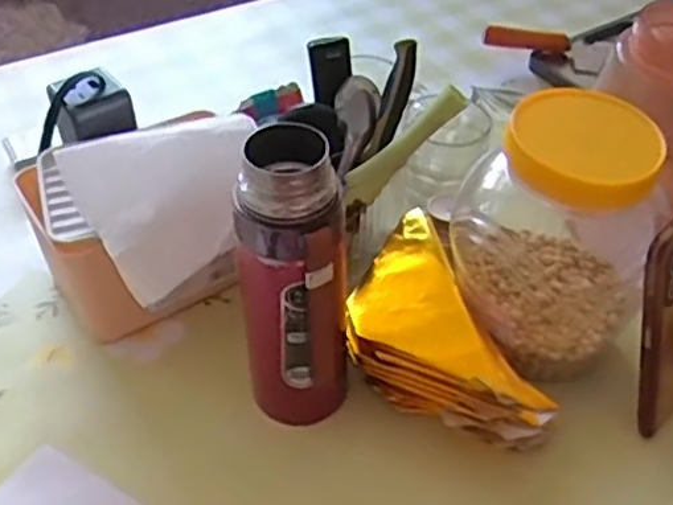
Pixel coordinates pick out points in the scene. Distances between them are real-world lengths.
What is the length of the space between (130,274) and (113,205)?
46mm

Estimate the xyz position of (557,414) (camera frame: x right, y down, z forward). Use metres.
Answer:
(0.154, 0.113, 0.528)

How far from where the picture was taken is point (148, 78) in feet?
3.027

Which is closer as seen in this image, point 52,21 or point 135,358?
point 135,358

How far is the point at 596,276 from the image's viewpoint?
571 mm

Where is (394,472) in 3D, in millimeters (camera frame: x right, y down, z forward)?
(39, 146, 507)

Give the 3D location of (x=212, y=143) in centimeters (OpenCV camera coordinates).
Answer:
(-8.1, -7.1, 50.4)

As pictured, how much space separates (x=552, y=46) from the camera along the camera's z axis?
2.815ft

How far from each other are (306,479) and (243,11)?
0.621m

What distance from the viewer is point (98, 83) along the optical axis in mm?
615

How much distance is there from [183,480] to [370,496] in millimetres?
124

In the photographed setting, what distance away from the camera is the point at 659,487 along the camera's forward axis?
0.500 m

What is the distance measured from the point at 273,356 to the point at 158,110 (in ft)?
1.712

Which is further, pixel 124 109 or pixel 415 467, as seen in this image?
pixel 124 109

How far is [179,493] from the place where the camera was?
19.93 inches

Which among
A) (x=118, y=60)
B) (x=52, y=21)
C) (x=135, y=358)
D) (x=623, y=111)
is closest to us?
(x=623, y=111)

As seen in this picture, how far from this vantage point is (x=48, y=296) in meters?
0.623

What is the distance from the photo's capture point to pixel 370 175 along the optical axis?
572 millimetres

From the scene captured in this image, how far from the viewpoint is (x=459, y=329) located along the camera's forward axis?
0.510m

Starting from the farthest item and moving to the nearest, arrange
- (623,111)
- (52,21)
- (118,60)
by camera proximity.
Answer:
(52,21) → (118,60) → (623,111)

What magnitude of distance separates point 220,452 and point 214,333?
3.78 inches

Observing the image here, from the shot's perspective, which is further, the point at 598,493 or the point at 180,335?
the point at 180,335

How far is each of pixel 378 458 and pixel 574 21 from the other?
0.676m
